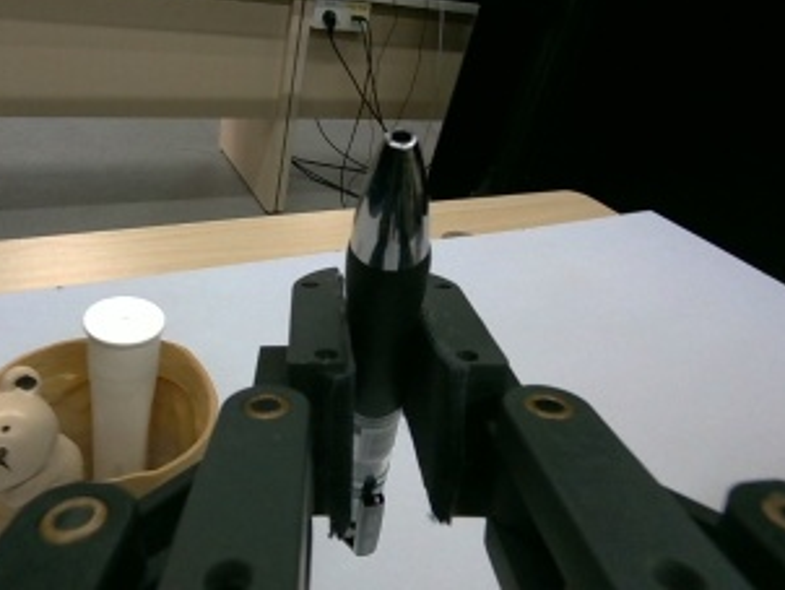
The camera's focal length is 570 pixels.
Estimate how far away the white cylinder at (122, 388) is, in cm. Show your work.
Actual span ~ 2.2 cm
Opposite edges: (89, 388), (154, 388)
Span in pixels = 154 - 89 = 65 px
Depth = focal length * actual span / span in pixels = 570 * 2.2 / 65 = 19.3 cm
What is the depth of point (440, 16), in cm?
165.6
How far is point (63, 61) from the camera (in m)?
1.379
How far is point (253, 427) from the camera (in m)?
0.066
